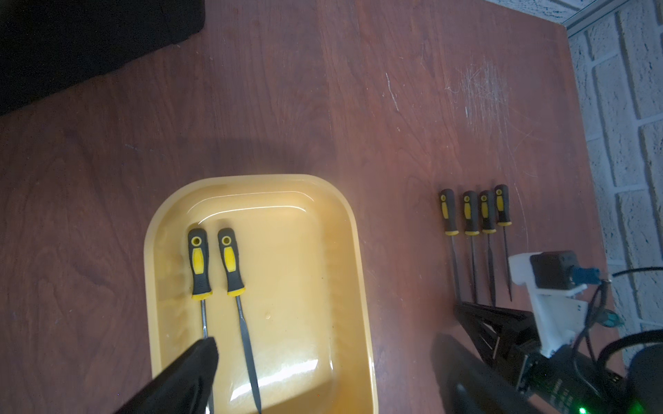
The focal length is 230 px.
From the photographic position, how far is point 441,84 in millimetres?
372

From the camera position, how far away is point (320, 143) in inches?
11.36

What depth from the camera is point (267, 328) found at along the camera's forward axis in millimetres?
243

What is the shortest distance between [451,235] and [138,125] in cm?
39.8

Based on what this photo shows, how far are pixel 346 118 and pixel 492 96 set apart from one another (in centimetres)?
30.2

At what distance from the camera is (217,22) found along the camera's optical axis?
0.853ft

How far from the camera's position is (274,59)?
27.9cm

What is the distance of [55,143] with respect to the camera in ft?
0.664

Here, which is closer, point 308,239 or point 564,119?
point 308,239

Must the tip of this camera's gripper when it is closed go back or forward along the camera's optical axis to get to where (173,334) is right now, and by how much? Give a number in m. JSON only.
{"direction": "forward", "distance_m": 0.093}

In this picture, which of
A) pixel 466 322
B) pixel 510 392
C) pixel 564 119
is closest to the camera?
pixel 510 392

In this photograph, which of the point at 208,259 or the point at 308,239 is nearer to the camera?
the point at 208,259

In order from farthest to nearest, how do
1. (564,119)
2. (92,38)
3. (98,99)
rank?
(564,119) → (98,99) → (92,38)

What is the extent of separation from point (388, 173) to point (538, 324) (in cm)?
21.1

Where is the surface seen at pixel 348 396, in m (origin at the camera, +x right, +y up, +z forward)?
(0.022, -0.173, 0.235)

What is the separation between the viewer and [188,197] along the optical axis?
0.593 feet

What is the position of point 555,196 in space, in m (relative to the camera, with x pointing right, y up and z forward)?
(0.444, 0.031, 0.448)

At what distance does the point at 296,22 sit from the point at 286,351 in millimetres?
367

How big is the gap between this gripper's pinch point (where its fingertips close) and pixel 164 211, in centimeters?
14.7

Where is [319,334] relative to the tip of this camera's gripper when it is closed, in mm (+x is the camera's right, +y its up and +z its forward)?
(-7, -77, 166)

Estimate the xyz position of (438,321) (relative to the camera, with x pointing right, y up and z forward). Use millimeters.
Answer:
(156, -140, 322)

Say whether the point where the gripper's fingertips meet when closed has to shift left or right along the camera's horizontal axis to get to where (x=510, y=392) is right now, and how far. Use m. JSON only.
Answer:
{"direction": "right", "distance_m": 0.050}

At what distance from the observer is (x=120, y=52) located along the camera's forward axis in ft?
0.681

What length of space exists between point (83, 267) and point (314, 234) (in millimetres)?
210

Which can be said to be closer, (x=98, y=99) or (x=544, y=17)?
(x=98, y=99)

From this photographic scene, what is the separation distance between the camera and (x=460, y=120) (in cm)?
37.8

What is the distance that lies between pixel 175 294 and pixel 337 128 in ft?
0.792
